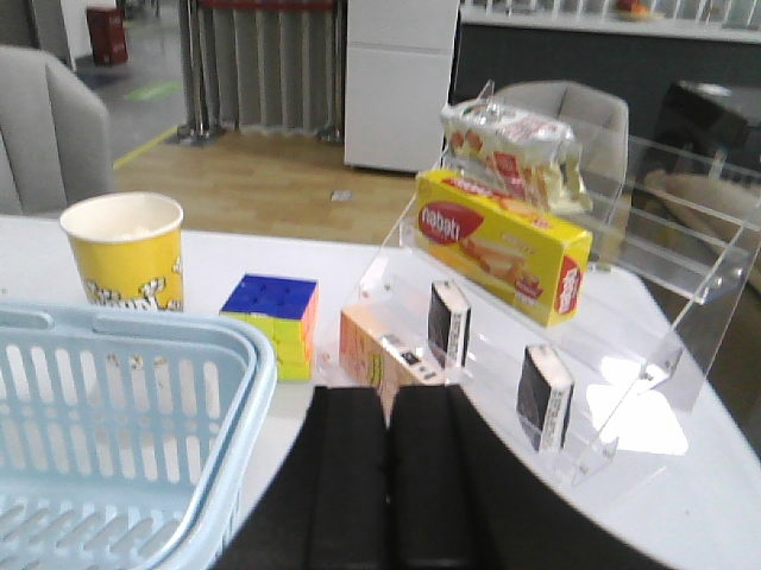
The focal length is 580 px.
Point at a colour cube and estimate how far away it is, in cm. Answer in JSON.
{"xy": [278, 305], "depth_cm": 63.3}
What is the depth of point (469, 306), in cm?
54.4
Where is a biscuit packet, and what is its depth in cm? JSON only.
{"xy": [524, 153], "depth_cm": 52.2}
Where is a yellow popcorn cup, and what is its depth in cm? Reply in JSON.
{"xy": [123, 242], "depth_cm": 57.1}
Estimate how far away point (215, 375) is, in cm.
45.1
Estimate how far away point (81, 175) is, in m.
1.739
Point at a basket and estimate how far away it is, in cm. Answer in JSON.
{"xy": [133, 412], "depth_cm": 46.7}
